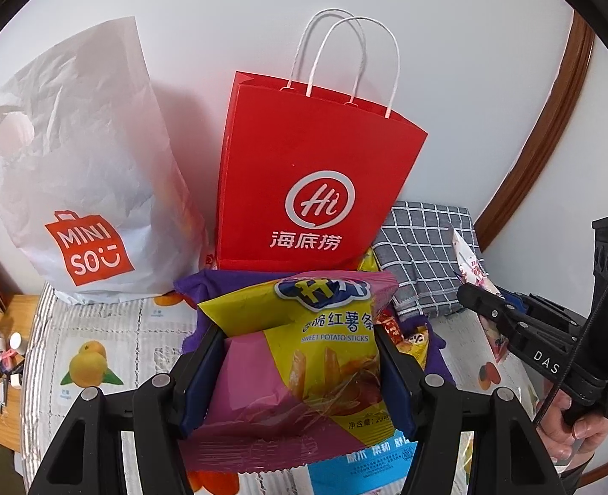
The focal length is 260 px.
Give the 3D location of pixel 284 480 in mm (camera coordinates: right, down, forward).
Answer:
(-18, 242, 192)

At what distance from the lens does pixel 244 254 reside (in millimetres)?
337

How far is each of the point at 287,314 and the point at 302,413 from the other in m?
0.040

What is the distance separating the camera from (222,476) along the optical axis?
178 mm

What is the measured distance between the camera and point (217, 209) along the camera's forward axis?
1.058ft

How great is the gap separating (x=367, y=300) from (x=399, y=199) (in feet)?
1.473

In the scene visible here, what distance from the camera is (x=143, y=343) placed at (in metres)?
0.259

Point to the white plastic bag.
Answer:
[76,170]

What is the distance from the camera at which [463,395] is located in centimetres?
6.5

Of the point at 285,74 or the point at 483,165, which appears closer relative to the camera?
the point at 285,74

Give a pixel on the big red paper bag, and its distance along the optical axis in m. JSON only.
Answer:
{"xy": [314, 178], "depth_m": 0.278}

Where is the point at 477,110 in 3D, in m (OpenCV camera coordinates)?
(0.334, -0.268, 0.372)

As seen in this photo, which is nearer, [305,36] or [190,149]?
[305,36]

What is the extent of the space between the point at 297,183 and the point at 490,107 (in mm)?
448

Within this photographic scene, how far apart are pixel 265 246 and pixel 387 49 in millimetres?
327

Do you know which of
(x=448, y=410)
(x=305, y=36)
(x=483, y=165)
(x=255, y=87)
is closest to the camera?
(x=448, y=410)

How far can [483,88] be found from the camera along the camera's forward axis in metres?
0.335

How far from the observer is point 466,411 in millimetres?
59

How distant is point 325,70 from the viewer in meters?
0.284
